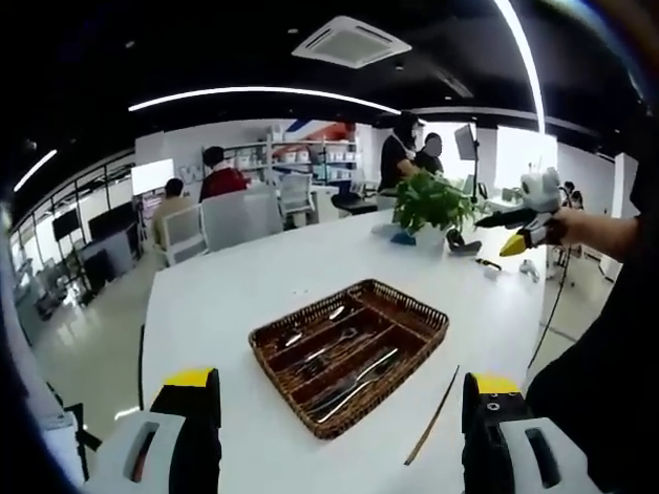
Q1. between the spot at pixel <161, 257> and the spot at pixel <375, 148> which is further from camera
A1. The spot at pixel <375, 148>

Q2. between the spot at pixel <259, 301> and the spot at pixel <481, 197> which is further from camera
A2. The spot at pixel <481, 197>

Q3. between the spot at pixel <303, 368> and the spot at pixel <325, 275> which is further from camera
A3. The spot at pixel <325, 275>

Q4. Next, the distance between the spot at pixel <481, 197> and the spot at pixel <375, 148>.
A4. 3.77 m

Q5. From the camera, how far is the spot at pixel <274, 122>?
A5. 4.26 m

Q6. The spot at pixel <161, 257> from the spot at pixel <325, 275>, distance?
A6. 1.87 m

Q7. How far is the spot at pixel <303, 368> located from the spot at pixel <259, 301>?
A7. 0.27 m

